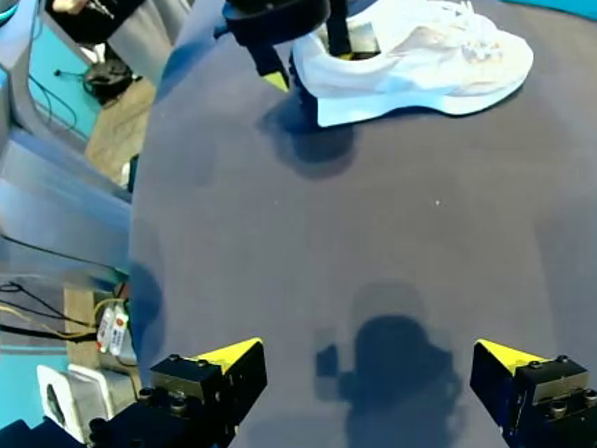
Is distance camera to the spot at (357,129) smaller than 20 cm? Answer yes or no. no
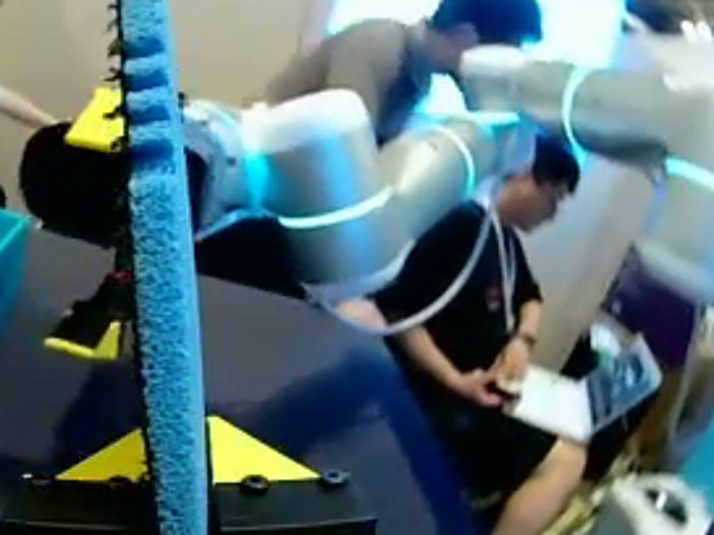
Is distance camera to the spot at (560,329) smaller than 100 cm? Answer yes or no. no
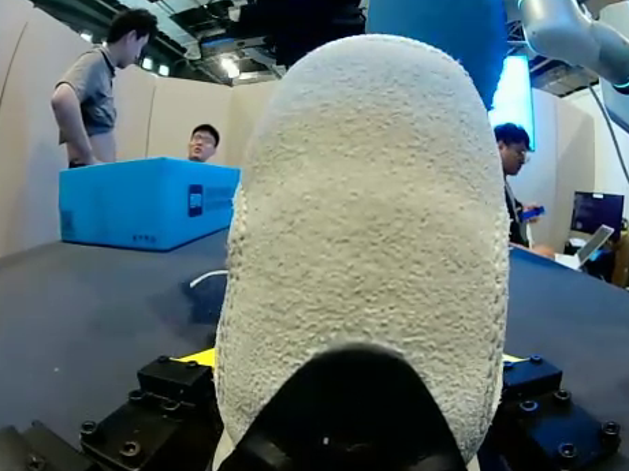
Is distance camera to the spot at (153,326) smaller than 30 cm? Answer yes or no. yes
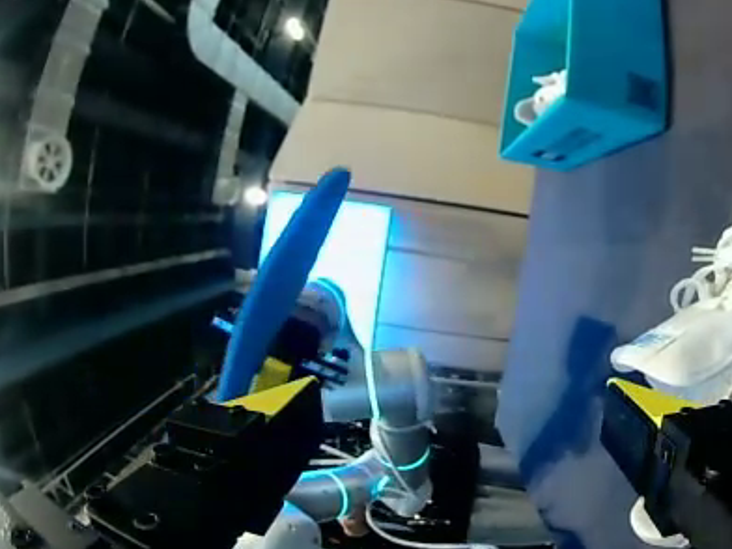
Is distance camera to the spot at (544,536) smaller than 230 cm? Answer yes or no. yes
